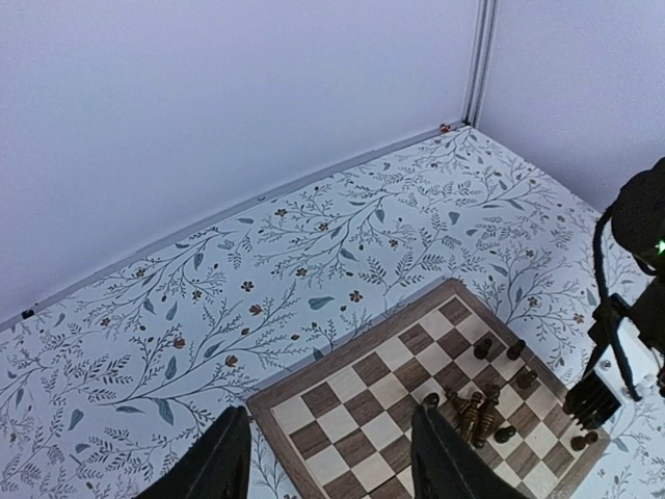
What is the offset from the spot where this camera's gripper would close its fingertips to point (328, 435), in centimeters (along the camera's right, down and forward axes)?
(-0.1, 12.9, 21.0)

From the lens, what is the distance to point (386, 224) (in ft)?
1.736

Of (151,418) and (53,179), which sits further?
(53,179)

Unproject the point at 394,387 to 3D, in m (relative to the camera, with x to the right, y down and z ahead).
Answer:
(0.065, 0.144, 0.334)

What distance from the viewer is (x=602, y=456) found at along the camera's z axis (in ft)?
0.882

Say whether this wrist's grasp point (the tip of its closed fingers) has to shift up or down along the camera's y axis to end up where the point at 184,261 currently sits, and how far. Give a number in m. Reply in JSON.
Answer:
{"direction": "up", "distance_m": 0.027}

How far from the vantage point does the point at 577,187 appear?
62.2cm

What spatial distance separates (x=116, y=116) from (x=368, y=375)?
1.448ft

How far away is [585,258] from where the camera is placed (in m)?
0.467

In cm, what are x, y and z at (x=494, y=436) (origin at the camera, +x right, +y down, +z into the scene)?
(16.2, 18.8, 28.9)

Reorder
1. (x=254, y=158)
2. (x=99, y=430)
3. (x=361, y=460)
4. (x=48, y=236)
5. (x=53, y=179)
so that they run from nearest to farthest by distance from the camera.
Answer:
(x=361, y=460) < (x=99, y=430) < (x=53, y=179) < (x=48, y=236) < (x=254, y=158)

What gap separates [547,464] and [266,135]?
58.0 centimetres

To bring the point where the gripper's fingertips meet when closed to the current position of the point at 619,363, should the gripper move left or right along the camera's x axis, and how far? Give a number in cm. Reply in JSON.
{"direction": "right", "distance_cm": 17.5}

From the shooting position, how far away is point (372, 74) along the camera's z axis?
581mm

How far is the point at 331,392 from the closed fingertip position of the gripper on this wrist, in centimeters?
25.8

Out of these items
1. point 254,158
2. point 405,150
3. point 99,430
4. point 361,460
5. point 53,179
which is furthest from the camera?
point 405,150

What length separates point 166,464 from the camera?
298mm

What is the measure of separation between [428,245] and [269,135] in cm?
30.2

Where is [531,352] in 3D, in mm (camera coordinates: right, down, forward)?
(230, 123, 346)

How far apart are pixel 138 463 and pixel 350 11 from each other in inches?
26.48

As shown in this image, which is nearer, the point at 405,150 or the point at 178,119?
the point at 178,119

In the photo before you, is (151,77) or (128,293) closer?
(151,77)

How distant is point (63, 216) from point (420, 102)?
69.0cm

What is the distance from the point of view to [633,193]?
0.578ft

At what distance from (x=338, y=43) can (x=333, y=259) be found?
34.2 cm

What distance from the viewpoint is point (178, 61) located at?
39.3 centimetres

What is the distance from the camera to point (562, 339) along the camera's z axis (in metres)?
0.380
